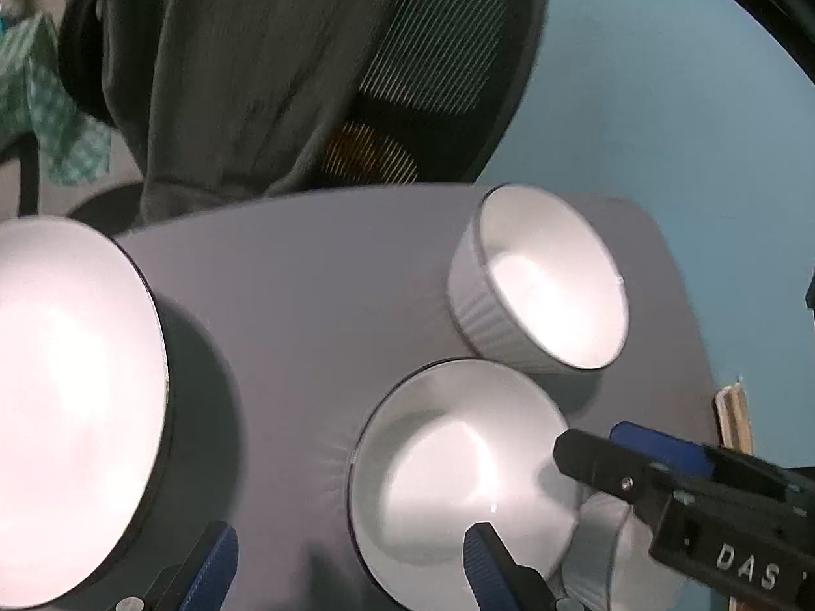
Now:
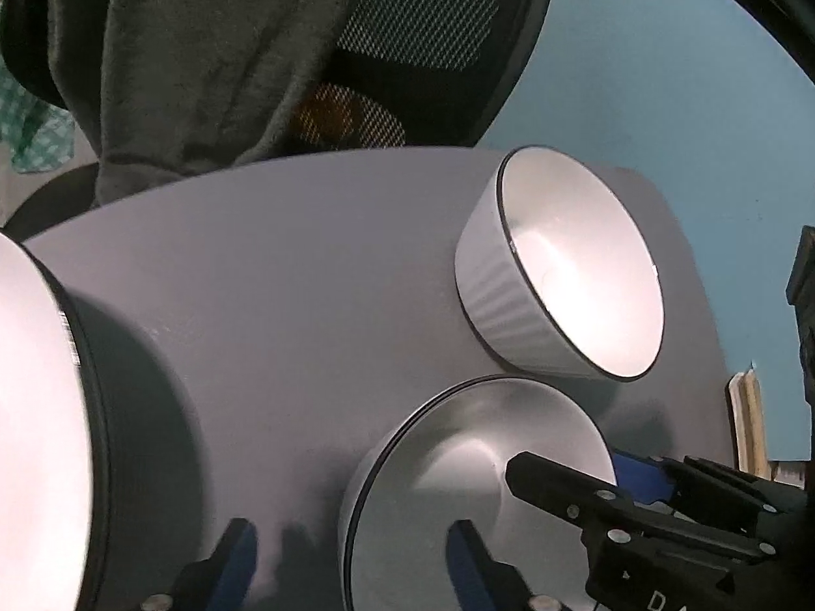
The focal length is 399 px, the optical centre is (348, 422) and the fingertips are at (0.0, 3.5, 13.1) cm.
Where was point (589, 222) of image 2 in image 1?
[566, 245]
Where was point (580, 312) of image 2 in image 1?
[559, 321]
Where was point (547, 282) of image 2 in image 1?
[527, 297]
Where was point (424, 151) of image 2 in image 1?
[427, 188]
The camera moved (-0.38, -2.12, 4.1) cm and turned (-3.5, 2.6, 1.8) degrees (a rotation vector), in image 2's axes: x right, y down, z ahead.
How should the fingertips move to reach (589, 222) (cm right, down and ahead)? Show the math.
Same point in image 1: (566, 245)
Lens distortion: too large to triangulate
Estimated depth ≈ 15.8 cm
Right of the camera ≈ 12.3 cm
Down from the camera ≈ -10.2 cm
Offset = (right, down, depth) − fingertips = (12.3, -10.2, 15.8) − (0.0, 3.5, 13.1) = (12.3, -13.7, 2.7) cm
Is that point where the fingertips would close? no
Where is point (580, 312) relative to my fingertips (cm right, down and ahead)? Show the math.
Same point in image 1: (559, 321)
Lens distortion: too large to triangulate
Estimated depth ≈ 17.0 cm
Right of the camera ≈ 11.6 cm
Down from the camera ≈ -5.5 cm
Offset = (right, down, depth) − fingertips = (11.6, -5.5, 17.0) − (0.0, 3.5, 13.1) = (11.6, -9.0, 3.9) cm
Is that point where the fingertips would close? no
